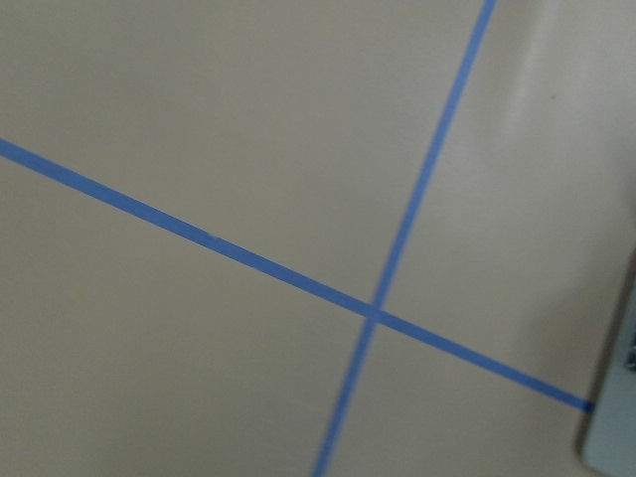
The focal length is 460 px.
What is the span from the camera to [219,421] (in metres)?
0.32

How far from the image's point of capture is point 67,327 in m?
0.30

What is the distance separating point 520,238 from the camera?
383 millimetres

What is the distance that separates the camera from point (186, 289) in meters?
0.32

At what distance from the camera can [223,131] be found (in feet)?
1.08

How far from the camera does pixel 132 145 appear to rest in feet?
1.03

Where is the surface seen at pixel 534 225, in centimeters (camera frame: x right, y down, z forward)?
(18.1, -1.3, 38.7)

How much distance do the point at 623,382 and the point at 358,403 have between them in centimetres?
24.0

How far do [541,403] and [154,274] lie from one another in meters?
0.32

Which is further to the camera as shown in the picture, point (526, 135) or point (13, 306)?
point (526, 135)

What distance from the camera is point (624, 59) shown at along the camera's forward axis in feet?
1.38

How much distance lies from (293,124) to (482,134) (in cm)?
15.8

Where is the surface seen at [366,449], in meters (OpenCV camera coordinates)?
(0.035, 0.154, 0.340)

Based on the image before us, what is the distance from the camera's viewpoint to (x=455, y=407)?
0.36 meters

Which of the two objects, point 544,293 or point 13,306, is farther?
point 544,293

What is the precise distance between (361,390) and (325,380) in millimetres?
29

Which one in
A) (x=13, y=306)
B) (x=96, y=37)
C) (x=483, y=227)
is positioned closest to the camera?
(x=13, y=306)

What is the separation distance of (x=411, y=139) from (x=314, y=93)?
3.33 inches

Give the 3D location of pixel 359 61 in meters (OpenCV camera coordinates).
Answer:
(0.032, -0.139, 0.358)

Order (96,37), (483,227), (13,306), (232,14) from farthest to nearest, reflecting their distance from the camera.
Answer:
1. (483,227)
2. (232,14)
3. (96,37)
4. (13,306)

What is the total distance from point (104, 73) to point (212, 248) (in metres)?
0.14

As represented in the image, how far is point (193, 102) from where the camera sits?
325 mm

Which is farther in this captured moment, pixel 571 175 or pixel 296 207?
pixel 571 175
